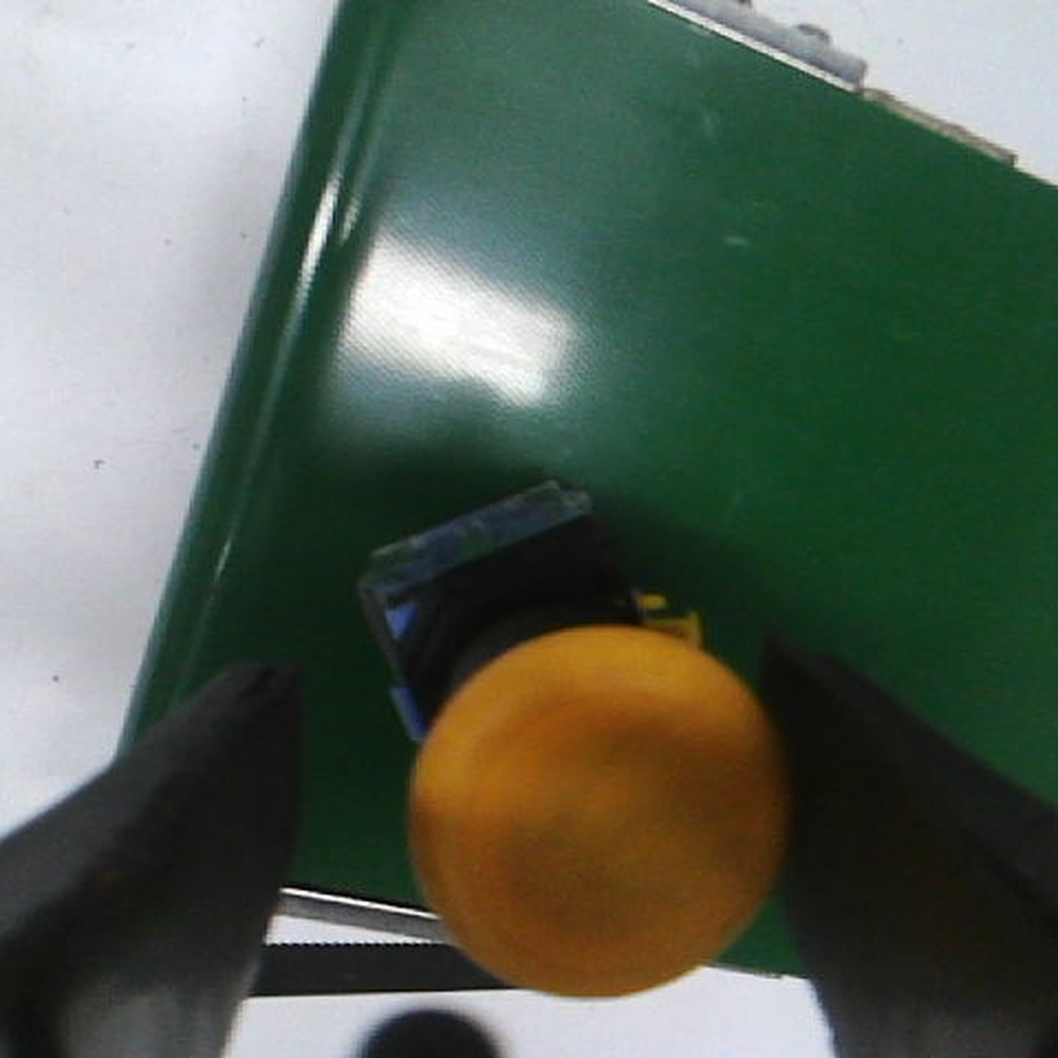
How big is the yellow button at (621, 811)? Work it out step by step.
Physical size: about 4.0 cm
Endpoints: (411, 811), (787, 811)
Apparent size = 787 - 411 = 376 px
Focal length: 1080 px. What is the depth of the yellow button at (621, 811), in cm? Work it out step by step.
Depth = focal length * physical size / apparent size = 1080 * 4.0 / 376 = 11.5 cm
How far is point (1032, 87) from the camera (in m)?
0.253
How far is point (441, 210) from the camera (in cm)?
16.3
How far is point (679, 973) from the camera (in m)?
0.112
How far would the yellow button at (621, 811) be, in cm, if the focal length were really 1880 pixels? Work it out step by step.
Depth = focal length * physical size / apparent size = 1880 * 4.0 / 376 = 20.0 cm
